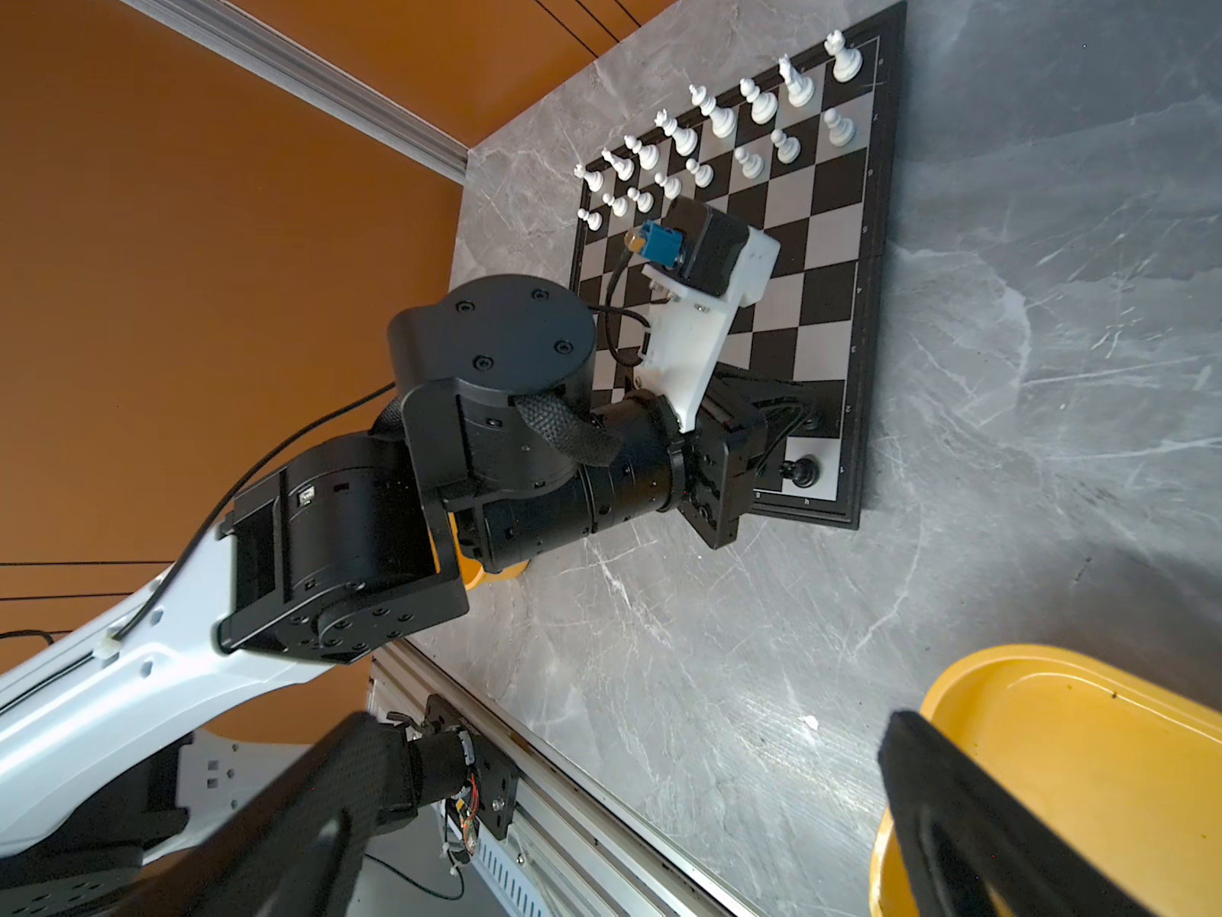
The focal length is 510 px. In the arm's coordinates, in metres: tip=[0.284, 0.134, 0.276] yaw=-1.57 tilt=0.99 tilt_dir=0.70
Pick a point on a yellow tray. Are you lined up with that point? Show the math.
Yellow tray: at (1220, 823)
Where the gripper would land, going straight down: (965, 625)
Error right in the picture ≈ 0.081 m
Error up in the picture ≈ -0.066 m
Picture right, in the arm's axes = (cos(yaw), sin(yaw)) = (cos(-1.57), sin(-1.57)) = (0.001, -1.000)
Picture up, in the arm's axes = (-sin(yaw), cos(yaw)) = (1.000, 0.001)
Move = error right * picture right + error up * picture up = 0.081 * (0.001, -1.000) + (-0.066) * (1.000, 0.001) = (-0.066, -0.081) m
Target = tip + move = (0.284, 0.134) + (-0.066, -0.081) = (0.218, 0.053) m
Distance to move = sqrt((-0.066)^2 + (-0.081)^2) = 0.104 m
Lined up (within 0.02 m)? 0.104 >= 0.02, so no
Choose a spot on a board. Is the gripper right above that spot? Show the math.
Board: at (802, 338)
Where the gripper would land, going straight down: (965, 625)
Error right in the picture ≈ -0.069 m
Error up in the picture ≈ 0.170 m
Picture right, in the arm's axes = (cos(yaw), sin(yaw)) = (cos(-1.57), sin(-1.57)) = (0.001, -1.000)
Picture up, in the arm's axes = (-sin(yaw), cos(yaw)) = (1.000, 0.001)
Move = error right * picture right + error up * picture up = -0.069 * (0.001, -1.000) + 0.170 * (1.000, 0.001) = (0.170, 0.069) m
Target = tip + move = (0.284, 0.134) + (0.170, 0.069) = (0.454, 0.203) m
Distance to move = sqrt(0.170^2 + 0.069^2) = 0.183 m
Lined up (within 0.02 m)? 0.183 >= 0.02, so no
